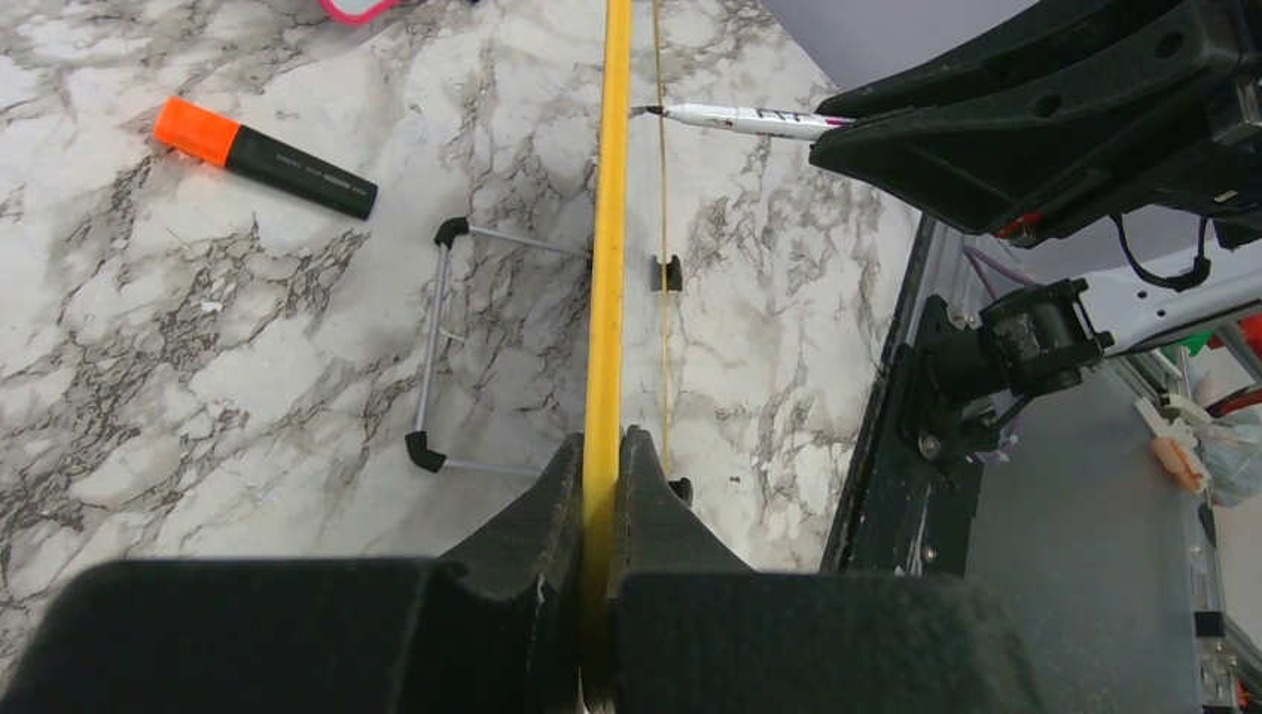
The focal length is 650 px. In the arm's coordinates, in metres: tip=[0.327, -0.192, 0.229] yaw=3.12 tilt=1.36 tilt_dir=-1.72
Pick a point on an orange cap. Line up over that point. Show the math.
Orange cap: pixel (191, 127)
Where the gripper would land: (404, 569)
Error right in the picture ≈ -0.140 m
Error up in the picture ≈ 0.201 m
Picture right, in the arm's axes = (cos(yaw), sin(yaw)) = (cos(3.12), sin(3.12)) = (-1.000, 0.022)
Picture up, in the arm's axes = (-sin(yaw), cos(yaw)) = (-0.022, -1.000)
Move = error right × picture right + error up × picture up = -0.140 × (-1.000, 0.022) + 0.201 × (-0.022, -1.000) = (0.136, -0.204) m
Goal = tip + move = (0.327, -0.192) + (0.136, -0.204) = (0.463, -0.396) m
Distance to move = √(0.136² + (-0.204)²) = 0.245 m
Lined up before moving (within 0.02 m)? 0.245 ≥ 0.02, so no
